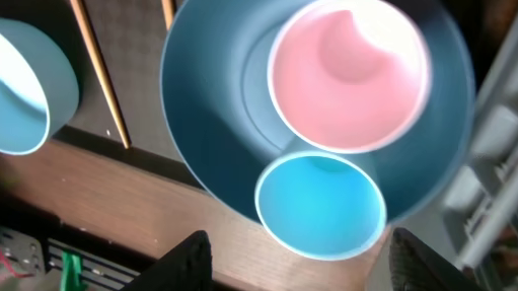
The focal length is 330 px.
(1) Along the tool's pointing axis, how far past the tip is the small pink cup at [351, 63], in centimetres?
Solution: about 15.7 cm
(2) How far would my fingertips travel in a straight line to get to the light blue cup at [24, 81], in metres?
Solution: about 0.343 m
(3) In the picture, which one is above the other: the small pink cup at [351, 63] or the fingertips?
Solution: the small pink cup at [351, 63]
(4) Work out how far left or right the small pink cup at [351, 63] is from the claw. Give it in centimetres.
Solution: 3.9 cm to the right
